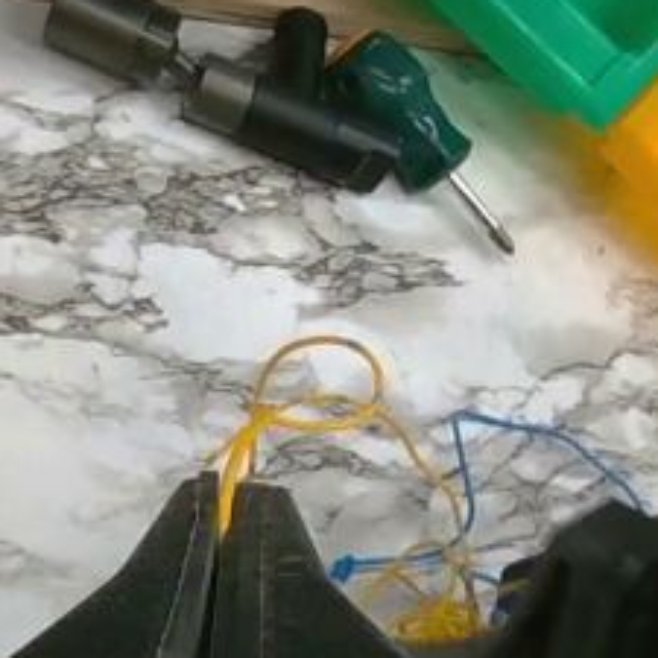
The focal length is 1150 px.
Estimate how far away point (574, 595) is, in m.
0.20
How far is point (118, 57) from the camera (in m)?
0.37
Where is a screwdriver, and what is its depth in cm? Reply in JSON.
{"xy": [378, 77], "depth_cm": 40.6}
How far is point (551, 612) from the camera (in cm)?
21.1
